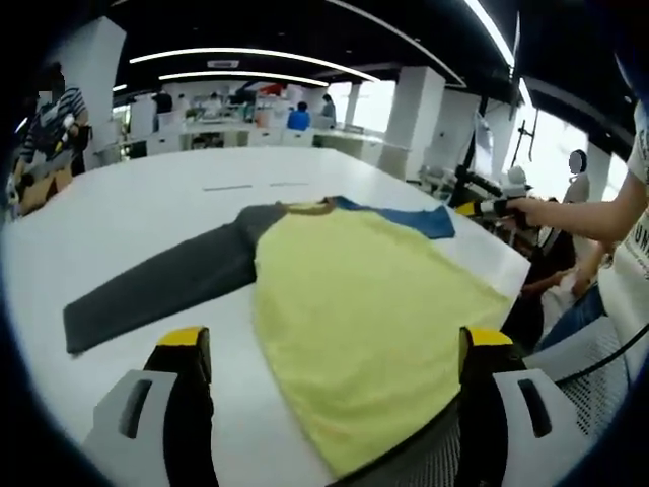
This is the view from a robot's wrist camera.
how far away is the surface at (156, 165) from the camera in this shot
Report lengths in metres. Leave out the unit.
0.59

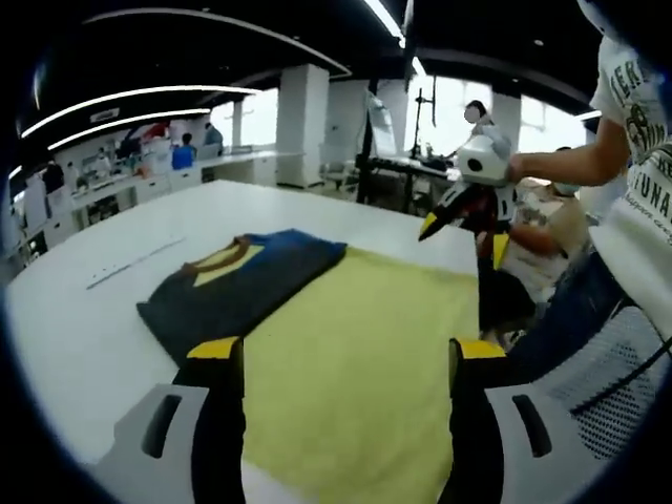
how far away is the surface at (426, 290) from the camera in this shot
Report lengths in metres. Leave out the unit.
0.31

